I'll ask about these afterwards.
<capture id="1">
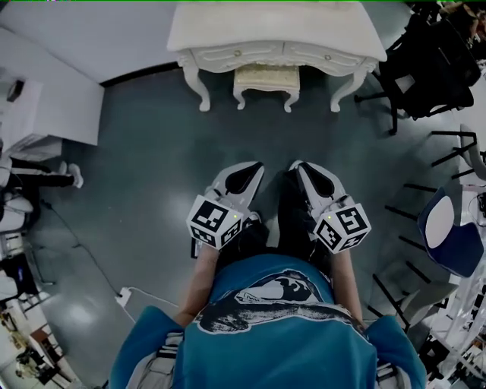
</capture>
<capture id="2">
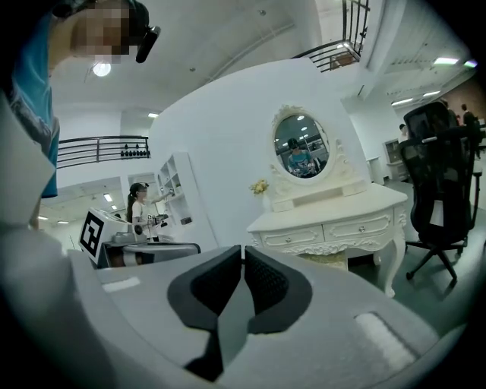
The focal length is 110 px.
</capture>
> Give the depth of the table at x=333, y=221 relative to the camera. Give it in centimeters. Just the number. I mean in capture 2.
48.7
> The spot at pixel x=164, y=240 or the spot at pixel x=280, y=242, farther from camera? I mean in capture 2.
spot at pixel x=164, y=240
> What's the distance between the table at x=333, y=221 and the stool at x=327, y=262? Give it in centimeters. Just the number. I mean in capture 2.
33.3
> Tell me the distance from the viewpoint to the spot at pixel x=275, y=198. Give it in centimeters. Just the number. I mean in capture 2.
101.7
